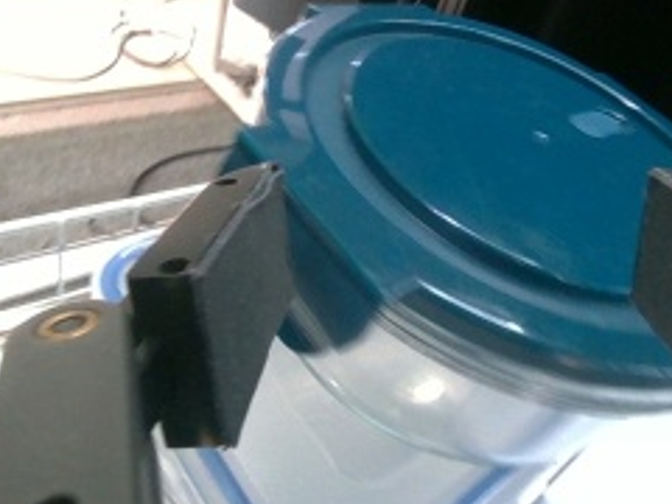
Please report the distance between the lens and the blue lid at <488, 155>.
About 0.158 m.
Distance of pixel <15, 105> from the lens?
Roughly 1.689 m from the viewpoint.
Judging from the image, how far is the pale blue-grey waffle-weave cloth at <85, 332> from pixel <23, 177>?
This photo doesn't show any pale blue-grey waffle-weave cloth.
